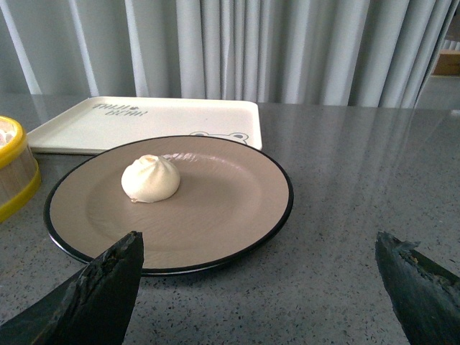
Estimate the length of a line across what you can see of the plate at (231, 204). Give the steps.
True size ≈ 21.0 cm
Opposite edges: (45, 219), (292, 192)
Size in the image = sqrt((292 - 45)^2 + (219 - 192)^2) = 248 px
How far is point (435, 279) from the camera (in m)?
0.074
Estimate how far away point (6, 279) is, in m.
0.235
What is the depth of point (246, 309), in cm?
21.5
